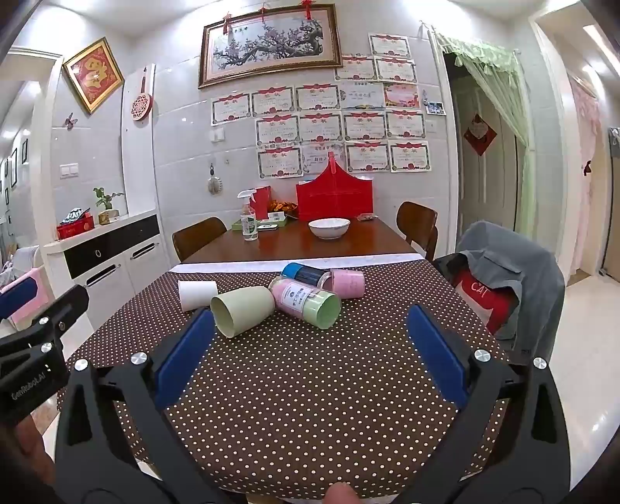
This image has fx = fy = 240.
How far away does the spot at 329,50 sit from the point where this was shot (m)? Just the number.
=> 1.17
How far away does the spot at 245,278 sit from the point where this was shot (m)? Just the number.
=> 0.64
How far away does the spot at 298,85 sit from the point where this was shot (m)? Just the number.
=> 1.27
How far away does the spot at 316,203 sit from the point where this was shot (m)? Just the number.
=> 1.29
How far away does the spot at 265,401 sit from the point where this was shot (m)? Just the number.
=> 0.25
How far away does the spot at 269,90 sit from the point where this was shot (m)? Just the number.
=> 1.29
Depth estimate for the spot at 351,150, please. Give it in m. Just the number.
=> 1.38
